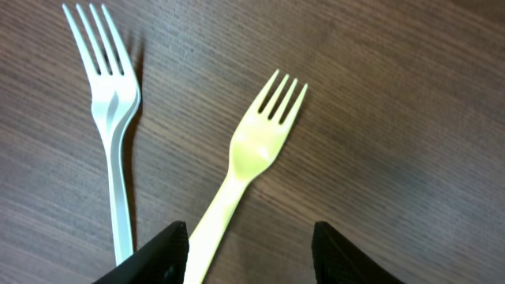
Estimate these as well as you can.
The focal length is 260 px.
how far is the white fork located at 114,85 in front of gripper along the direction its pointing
About 6.4 centimeters
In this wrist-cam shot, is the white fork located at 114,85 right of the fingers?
No
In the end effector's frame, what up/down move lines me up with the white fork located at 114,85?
Up by 4.0 centimeters
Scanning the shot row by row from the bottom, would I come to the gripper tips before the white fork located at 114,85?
Yes
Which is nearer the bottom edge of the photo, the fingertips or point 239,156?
The fingertips
